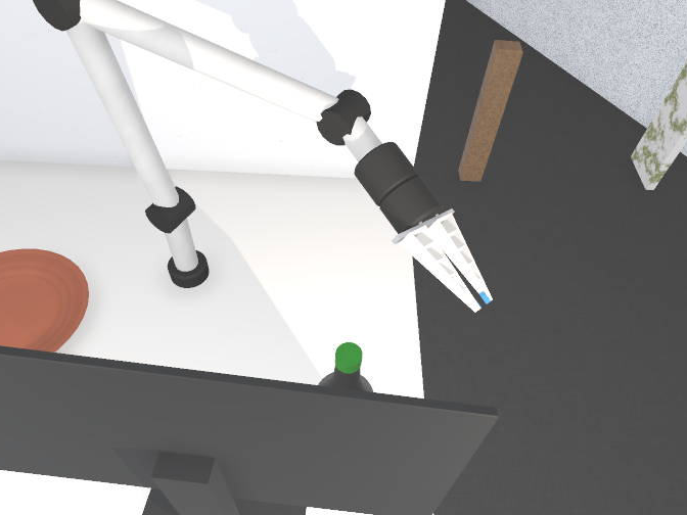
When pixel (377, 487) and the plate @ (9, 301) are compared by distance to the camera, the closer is pixel (377, 487).
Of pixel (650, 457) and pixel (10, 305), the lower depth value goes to pixel (10, 305).
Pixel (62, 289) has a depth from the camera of 98.7 cm.
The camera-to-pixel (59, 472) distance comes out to 66.3 cm.
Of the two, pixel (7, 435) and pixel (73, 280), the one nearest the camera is pixel (7, 435).
